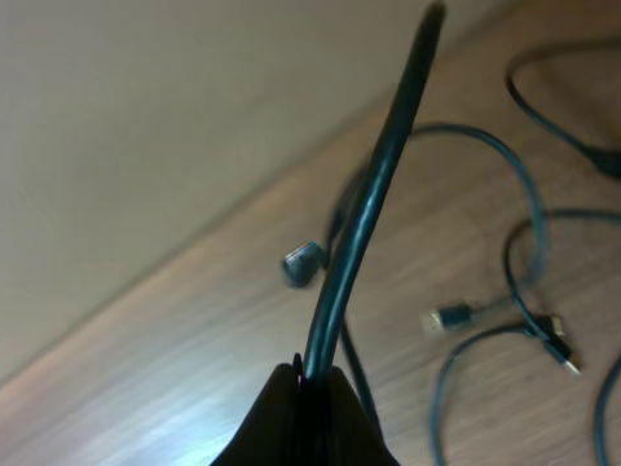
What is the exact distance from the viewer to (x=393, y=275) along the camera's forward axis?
392 mm

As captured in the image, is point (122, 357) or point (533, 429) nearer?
point (533, 429)

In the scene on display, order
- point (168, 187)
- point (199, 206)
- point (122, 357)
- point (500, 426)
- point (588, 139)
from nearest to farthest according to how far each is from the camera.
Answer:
point (500, 426) → point (588, 139) → point (168, 187) → point (199, 206) → point (122, 357)

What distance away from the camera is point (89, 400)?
50.6 centimetres

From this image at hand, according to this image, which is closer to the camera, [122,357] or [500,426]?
[500,426]

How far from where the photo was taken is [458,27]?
40.4 cm

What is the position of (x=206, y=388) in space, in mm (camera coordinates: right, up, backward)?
(-111, -165, -445)

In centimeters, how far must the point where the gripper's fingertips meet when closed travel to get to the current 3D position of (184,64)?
27.7

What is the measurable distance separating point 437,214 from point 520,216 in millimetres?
69

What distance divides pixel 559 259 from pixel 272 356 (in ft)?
0.902

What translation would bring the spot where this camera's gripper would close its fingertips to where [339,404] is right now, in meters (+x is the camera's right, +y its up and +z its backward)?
(0.005, 0.005, 0.023)

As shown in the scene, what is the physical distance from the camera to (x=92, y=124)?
313mm

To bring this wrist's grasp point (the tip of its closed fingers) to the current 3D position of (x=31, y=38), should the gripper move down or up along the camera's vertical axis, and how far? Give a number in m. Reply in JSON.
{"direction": "up", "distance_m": 0.150}

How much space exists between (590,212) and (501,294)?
0.097m

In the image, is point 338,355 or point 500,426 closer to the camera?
point 500,426

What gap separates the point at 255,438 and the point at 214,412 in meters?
0.415

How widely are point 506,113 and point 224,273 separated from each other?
32.9cm

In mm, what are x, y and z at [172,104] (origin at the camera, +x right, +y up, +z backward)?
(-108, 101, -329)

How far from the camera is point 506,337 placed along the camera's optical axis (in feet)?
1.121

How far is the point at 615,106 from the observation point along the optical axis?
0.349m

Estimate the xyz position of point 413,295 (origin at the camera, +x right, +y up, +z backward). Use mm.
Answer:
(93, -57, -380)

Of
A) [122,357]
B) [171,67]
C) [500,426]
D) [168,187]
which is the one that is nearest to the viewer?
[171,67]

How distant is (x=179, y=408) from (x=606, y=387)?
0.396 m

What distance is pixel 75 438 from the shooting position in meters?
0.502

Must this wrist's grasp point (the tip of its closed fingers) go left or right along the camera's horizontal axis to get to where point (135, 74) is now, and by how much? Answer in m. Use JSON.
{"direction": "left", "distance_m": 0.123}

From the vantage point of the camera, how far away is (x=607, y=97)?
0.352 metres

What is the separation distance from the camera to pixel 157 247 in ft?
1.589
